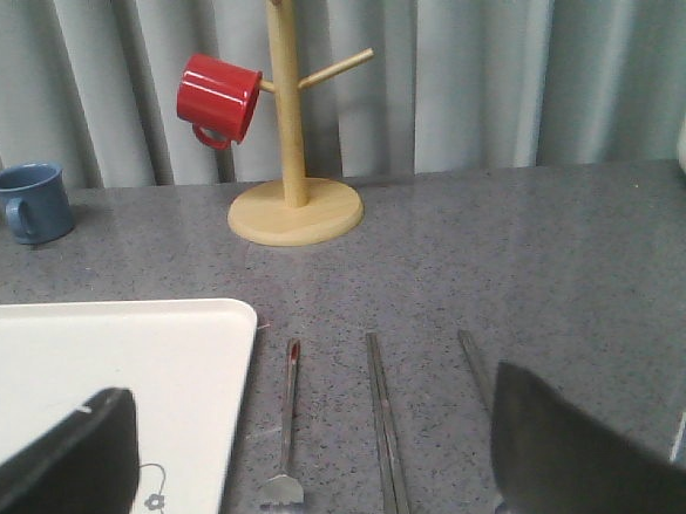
<question>Along the direction of approach, how far does the fork near 280,509 lie ahead of the tips? Answer in a sentence.</question>
<answer>The along-axis distance from the fingertips to the fork near 280,509 works out to 15.6 centimeters.</answer>
<question>How far away from the fingertips is the slim shiny metal handle near 293,345? Answer in a sentence.</question>
<answer>The distance from the fingertips to the slim shiny metal handle near 293,345 is 33.2 centimeters.</answer>
<question>left/right + up/down from the gripper axis to the fork near 280,509
Answer in a sentence.</question>
<answer>The sideways and vertical offset from the gripper's axis to the fork near 280,509 is 1.9 centimeters to the left and 16.8 centimeters down.</answer>
